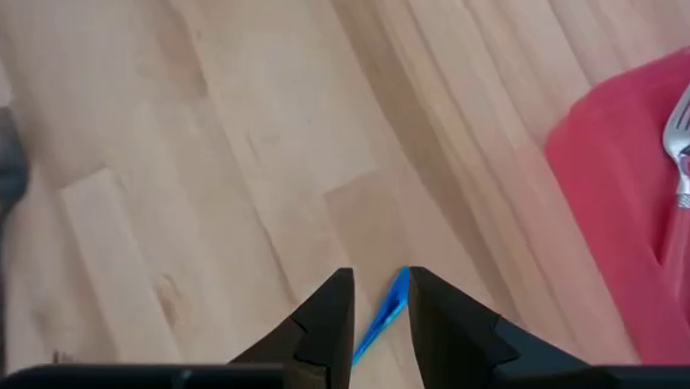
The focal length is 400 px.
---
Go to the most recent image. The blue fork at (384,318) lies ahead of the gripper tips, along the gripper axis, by 13.4 centimetres.
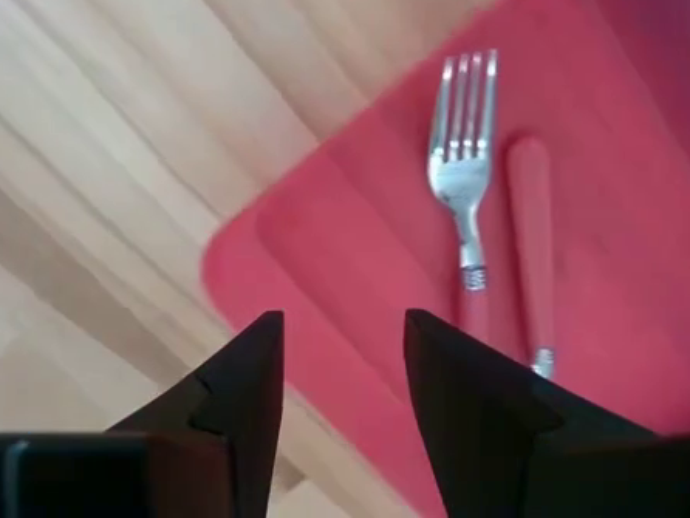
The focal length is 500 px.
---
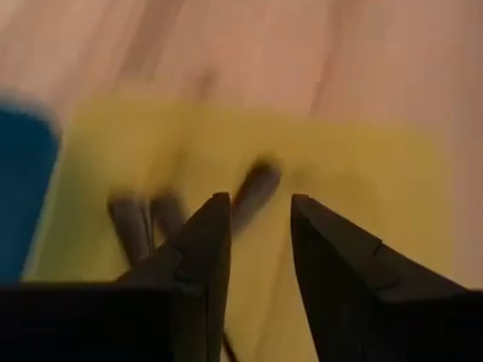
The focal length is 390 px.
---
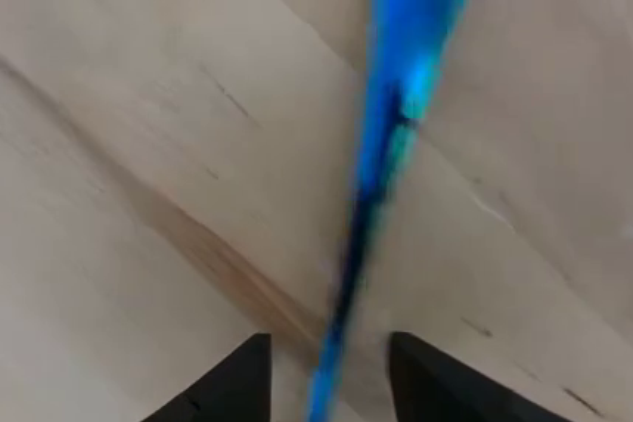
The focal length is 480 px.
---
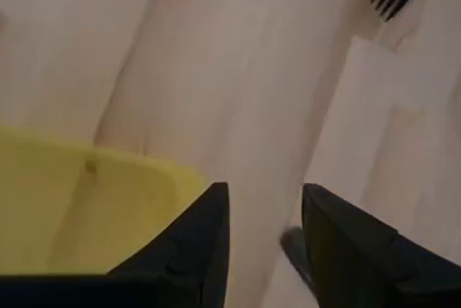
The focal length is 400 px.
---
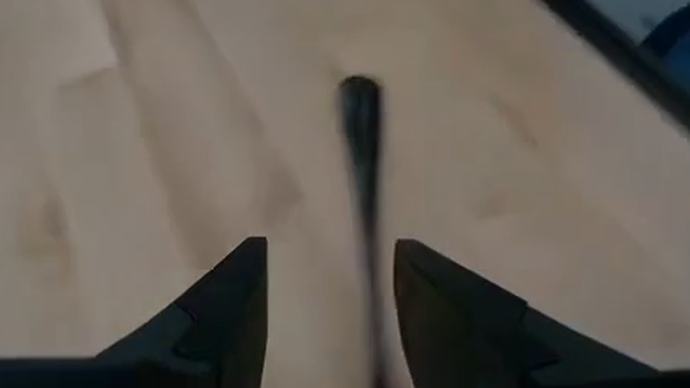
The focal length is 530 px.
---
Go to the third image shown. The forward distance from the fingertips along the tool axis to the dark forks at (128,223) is 10.7 centimetres.
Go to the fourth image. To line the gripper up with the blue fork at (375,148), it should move 0.6 centimetres to the right and 4.4 centimetres up.
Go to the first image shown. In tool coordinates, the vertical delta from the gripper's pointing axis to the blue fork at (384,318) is 10.8 centimetres down.
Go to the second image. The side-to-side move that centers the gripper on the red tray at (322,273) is 0.3 centimetres to the left.
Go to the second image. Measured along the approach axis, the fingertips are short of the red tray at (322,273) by 11.1 centimetres.
